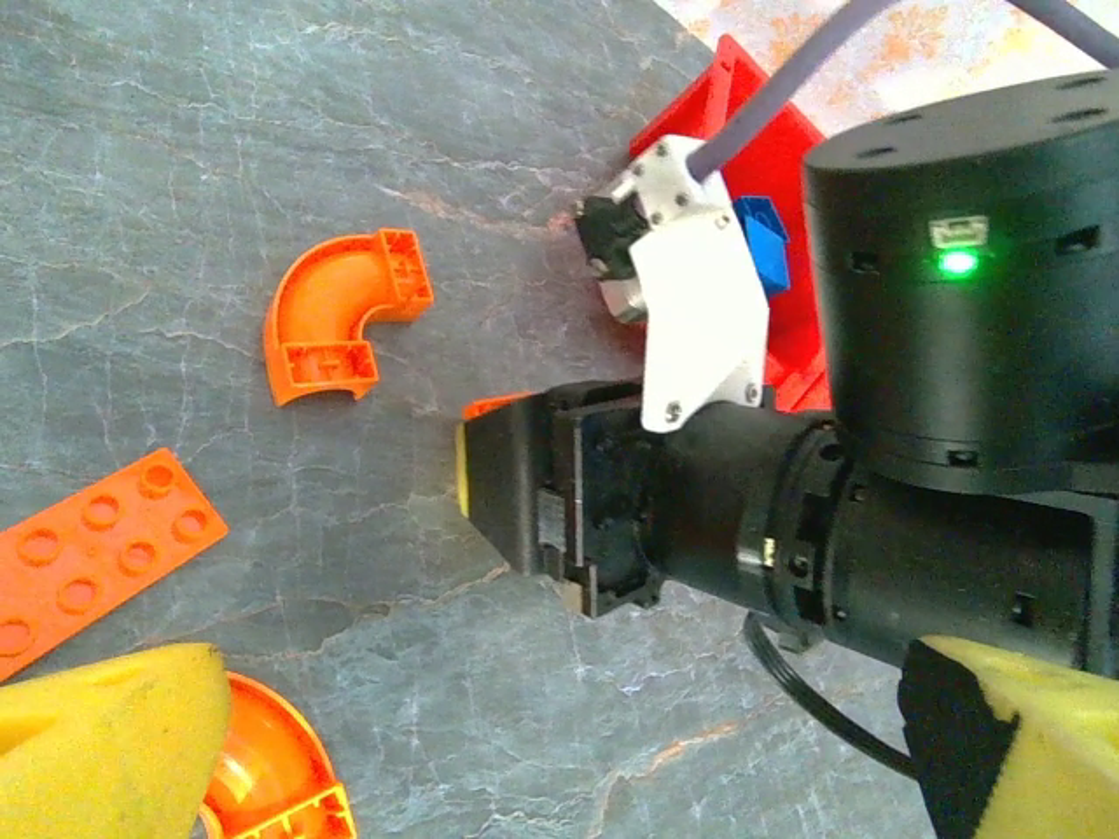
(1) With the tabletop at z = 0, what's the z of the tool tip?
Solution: roughly 148 mm
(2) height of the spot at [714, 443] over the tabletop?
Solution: roughly 115 mm
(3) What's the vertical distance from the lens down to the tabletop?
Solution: roughly 228 mm
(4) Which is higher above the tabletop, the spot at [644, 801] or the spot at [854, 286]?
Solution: the spot at [854, 286]
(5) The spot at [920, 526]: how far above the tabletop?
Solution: roughly 160 mm
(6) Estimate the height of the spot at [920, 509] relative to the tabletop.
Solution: roughly 160 mm
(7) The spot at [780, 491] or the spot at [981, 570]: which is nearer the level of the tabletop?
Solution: the spot at [780, 491]
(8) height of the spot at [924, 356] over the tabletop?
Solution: roughly 184 mm
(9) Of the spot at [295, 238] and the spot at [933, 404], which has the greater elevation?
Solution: the spot at [933, 404]
